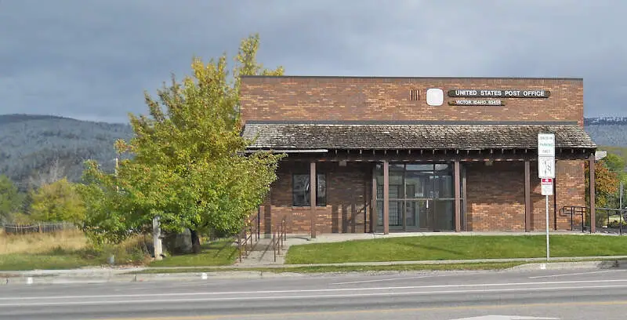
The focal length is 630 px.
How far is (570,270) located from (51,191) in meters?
55.1

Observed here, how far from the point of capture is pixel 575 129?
91.8 feet

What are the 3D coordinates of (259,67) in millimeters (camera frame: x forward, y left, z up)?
(46781, 4022, 6800)

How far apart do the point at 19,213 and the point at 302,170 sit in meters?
54.9

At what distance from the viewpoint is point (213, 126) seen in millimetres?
21391

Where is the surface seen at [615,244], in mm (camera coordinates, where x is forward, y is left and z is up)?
(22062, -10522, -2934)

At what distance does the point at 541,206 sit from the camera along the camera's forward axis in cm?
2823

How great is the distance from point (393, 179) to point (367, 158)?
248cm

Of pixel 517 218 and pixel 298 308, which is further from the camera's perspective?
pixel 517 218

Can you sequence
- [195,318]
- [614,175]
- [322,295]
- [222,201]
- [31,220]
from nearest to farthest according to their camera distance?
[195,318] < [322,295] < [222,201] < [614,175] < [31,220]

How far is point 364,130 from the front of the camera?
2717cm

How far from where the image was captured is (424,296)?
12.0 m

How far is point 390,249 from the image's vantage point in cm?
2131

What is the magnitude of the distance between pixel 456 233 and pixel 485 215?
264cm

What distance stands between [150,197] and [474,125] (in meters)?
15.3

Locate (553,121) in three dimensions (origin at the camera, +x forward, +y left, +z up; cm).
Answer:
(2859, -1084, 175)

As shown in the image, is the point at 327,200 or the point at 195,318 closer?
the point at 195,318

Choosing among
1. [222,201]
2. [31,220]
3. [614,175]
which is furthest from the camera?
[31,220]

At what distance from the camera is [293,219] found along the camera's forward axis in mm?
27328

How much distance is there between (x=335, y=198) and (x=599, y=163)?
2796cm

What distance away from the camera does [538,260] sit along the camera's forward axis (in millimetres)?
18938

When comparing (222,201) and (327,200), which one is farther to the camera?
(327,200)

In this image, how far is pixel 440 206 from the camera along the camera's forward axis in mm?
27984
